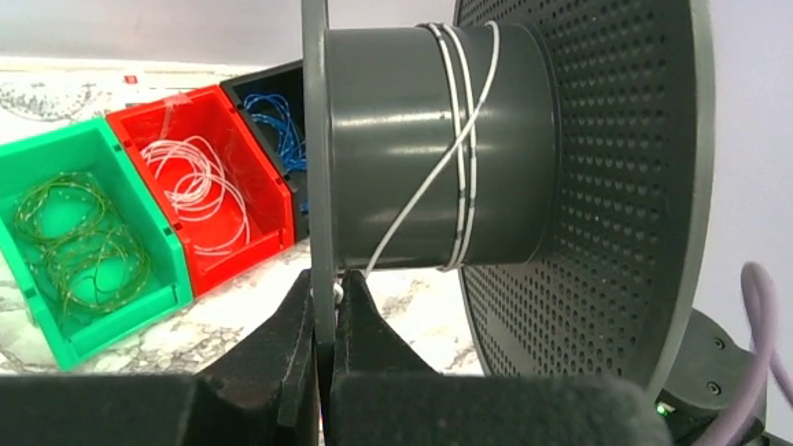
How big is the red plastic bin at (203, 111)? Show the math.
Real size ≈ 18.1 cm
Edges: (169, 98), (252, 265)
Apparent size = √((252 - 169)² + (265 - 98)²) = 186 px
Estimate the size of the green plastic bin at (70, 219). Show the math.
Real size ≈ 18.3 cm
Edges: (25, 140), (135, 331)
Apparent size = √((135 - 25)² + (331 - 140)²) = 220 px
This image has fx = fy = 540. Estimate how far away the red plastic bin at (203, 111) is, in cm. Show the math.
Depth = focal length · real size / apparent size = 540 · 18.1 / 186 = 52.5 cm
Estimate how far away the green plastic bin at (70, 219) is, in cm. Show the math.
Depth = focal length · real size / apparent size = 540 · 18.3 / 220 = 44.9 cm
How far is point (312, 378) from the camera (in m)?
0.094
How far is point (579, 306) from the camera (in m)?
0.139
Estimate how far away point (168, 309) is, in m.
0.479
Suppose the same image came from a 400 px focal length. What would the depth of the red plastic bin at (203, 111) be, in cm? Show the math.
Depth = focal length · real size / apparent size = 400 · 18.1 / 186 = 38.9 cm
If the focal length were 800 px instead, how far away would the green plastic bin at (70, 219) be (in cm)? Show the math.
Depth = focal length · real size / apparent size = 800 · 18.3 / 220 = 66.5 cm
